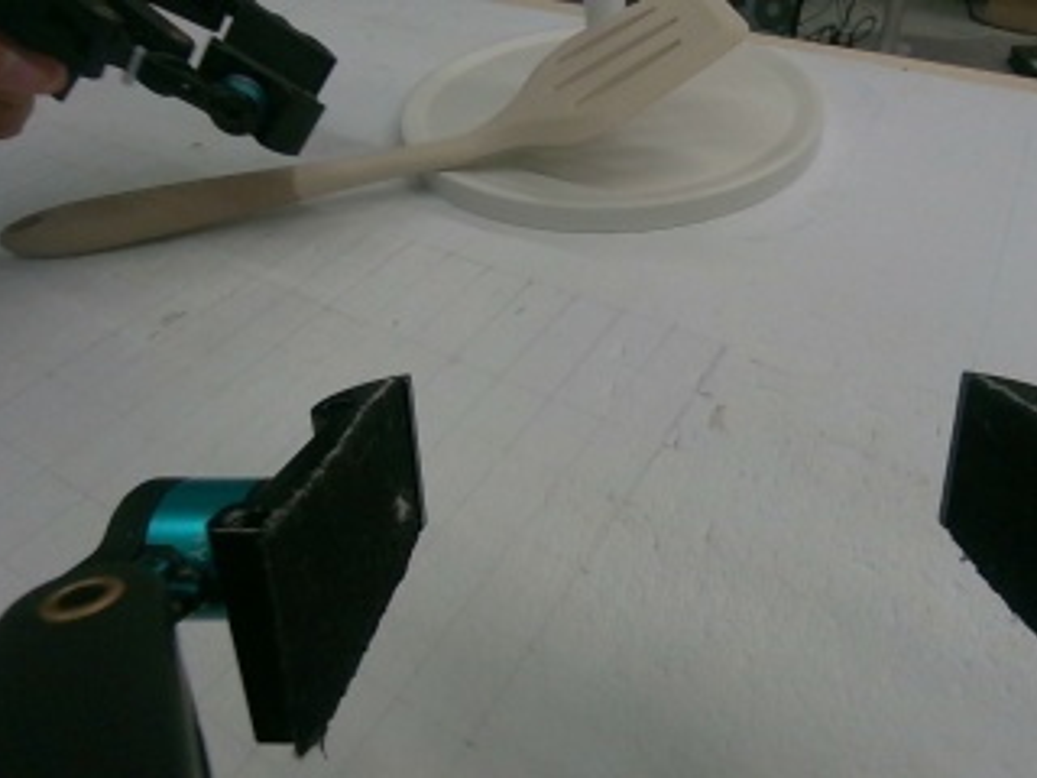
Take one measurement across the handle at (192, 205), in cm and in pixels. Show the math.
Actual size ≈ 19.7 cm
Edges: (5, 243), (491, 146)
Size in pixels = √((491 − 5)² + (243 − 146)²) = 496 px
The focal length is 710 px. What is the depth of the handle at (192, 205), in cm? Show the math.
Distance from the camera = focal length × actual size ÷ size in pixels = 710 × 19.7 ÷ 496 = 28.2 cm
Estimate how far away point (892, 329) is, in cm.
24.0
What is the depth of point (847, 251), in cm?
27.2
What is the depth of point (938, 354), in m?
0.230
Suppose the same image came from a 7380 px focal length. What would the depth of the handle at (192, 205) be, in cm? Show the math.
Distance from the camera = focal length × actual size ÷ size in pixels = 7380 × 19.7 ÷ 496 = 293.1 cm
